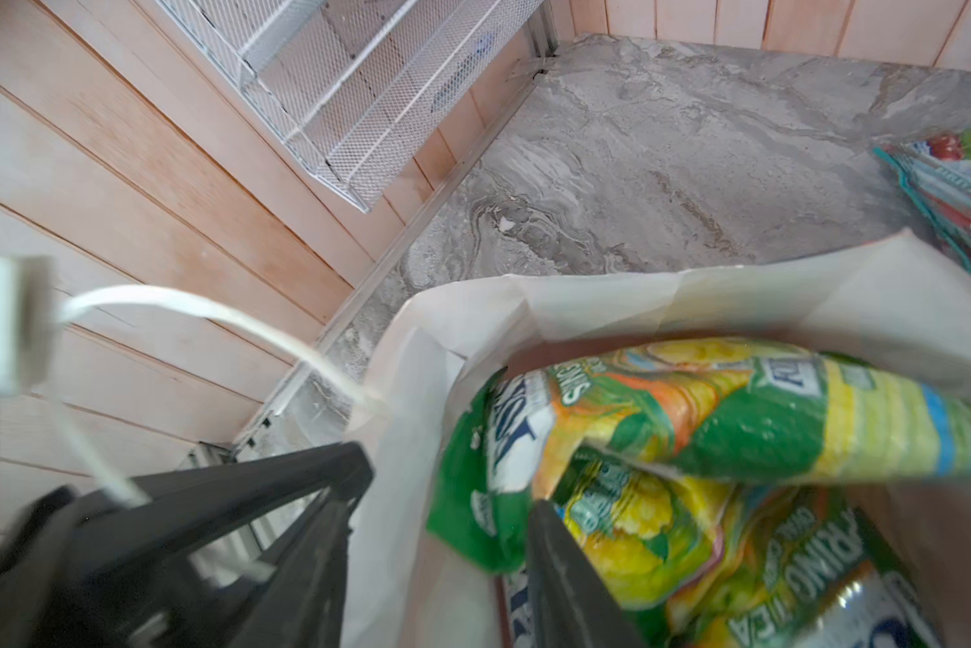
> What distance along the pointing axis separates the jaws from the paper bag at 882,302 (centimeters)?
5.5 centimeters
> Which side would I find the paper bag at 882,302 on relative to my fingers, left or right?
right
